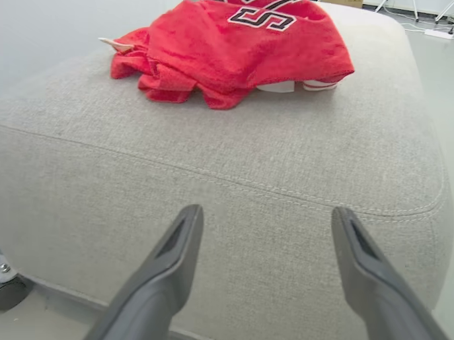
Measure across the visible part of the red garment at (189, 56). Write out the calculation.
Real size: about 24.5 cm
Edge pixels: (111, 76), (332, 22)
Size in pixels = sqrt((332 - 111)^2 + (76 - 22)^2) = 228 px
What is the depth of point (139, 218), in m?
0.30
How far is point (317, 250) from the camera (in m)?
0.27
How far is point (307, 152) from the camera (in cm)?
29.2
